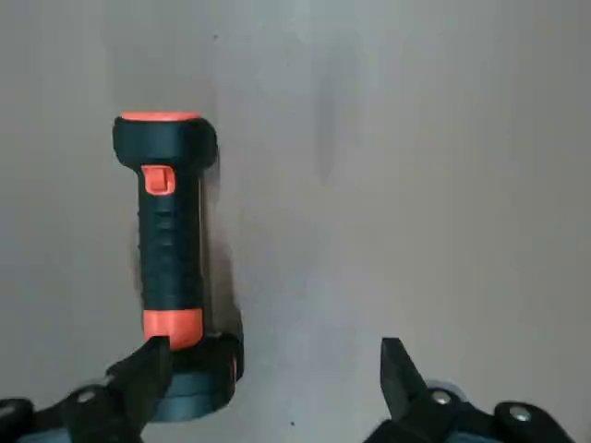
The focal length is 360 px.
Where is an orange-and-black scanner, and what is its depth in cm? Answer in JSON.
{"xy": [169, 148], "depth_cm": 16.9}
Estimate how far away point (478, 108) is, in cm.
24.4
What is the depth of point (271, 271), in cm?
25.6
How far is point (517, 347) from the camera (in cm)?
28.4
